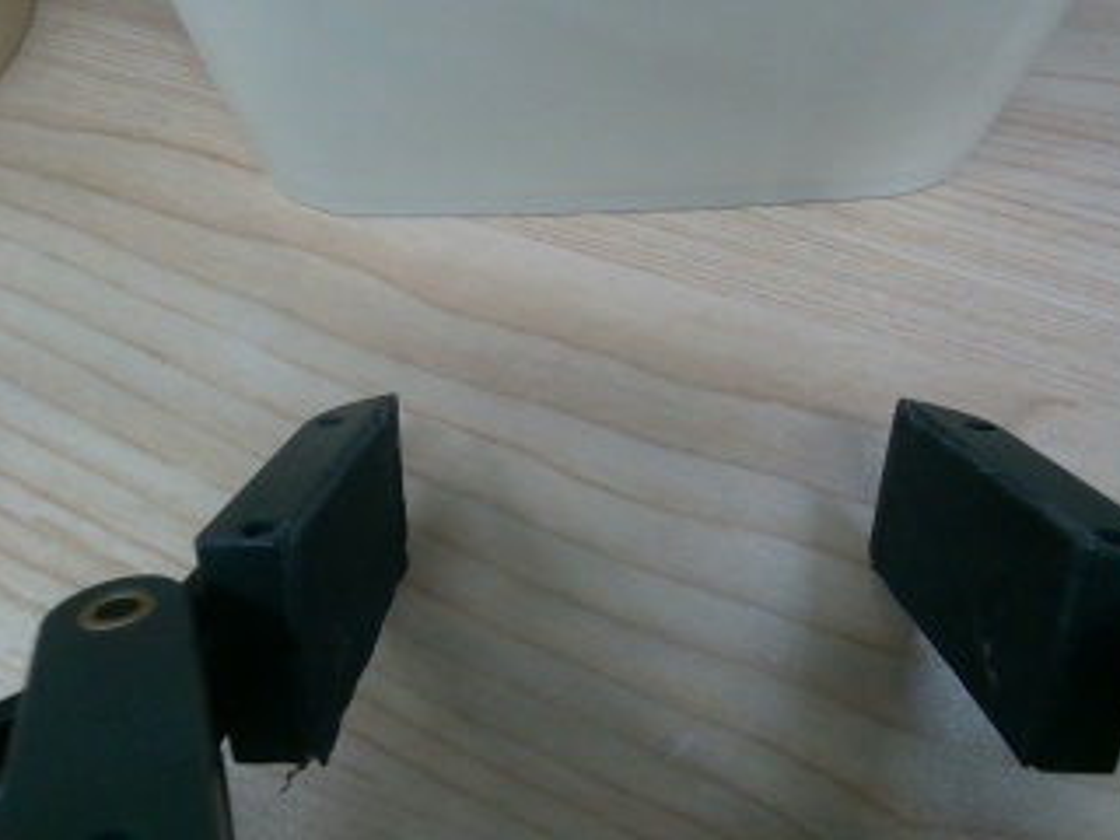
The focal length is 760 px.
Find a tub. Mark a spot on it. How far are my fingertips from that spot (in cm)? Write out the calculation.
Where the fingertips would meet: at (625, 463), depth ≈ 11.2 cm
Tub: at (610, 106), depth ≈ 10.2 cm
Forward = object depth - fingertip depth = 10.2 - 11.2 = -1.0 cm
Right of the fingertips ≈ -0.3 cm
Down from the fingertips ≈ -4.9 cm
Straight-line distance = √(forward² + right² + down²) = √((-1.0)² + (-0.3)² + (-4.9)²) = 5.0 cm
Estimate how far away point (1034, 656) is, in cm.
6.7
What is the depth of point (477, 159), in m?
0.112
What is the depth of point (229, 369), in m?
0.123
